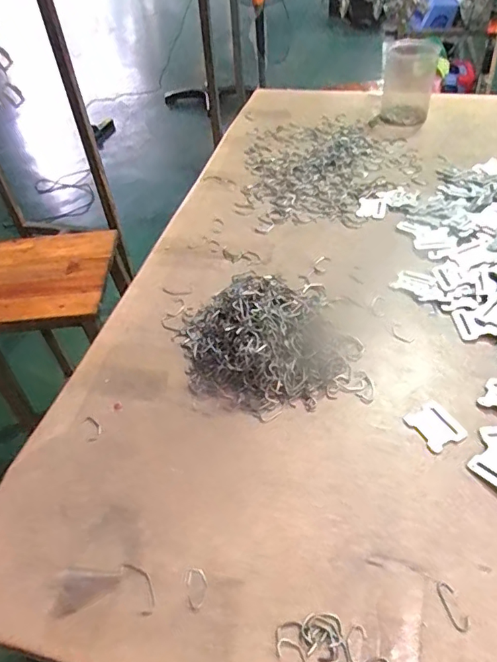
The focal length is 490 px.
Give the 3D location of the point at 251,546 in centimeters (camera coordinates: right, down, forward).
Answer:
(0.3, 19.4, 44.1)

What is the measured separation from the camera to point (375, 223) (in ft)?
2.592

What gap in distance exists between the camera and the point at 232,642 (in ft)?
1.287

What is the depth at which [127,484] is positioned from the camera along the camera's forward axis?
49.6cm

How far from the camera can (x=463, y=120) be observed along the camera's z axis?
3.337 feet

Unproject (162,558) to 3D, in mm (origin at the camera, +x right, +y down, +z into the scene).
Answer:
(-78, 206, 443)

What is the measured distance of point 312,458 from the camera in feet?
1.631

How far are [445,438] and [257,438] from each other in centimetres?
19.4

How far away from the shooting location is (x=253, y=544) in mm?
442

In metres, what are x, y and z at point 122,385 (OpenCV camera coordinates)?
(-0.149, 0.065, 0.578)

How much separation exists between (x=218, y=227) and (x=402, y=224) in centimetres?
29.5

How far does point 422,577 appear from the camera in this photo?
412 millimetres

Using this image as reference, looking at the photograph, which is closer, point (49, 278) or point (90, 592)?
point (90, 592)

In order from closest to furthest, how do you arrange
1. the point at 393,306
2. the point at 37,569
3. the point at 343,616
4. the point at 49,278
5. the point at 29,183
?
the point at 343,616 → the point at 37,569 → the point at 393,306 → the point at 49,278 → the point at 29,183

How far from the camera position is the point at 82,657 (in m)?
0.388

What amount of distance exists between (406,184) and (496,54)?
202.3 centimetres

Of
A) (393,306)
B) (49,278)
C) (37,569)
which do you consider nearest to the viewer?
(37,569)

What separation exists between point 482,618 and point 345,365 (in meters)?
0.274

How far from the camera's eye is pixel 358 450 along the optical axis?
19.67 inches

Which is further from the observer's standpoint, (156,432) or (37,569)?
(156,432)

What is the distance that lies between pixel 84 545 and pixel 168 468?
10.4cm

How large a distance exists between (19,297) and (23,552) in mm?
658
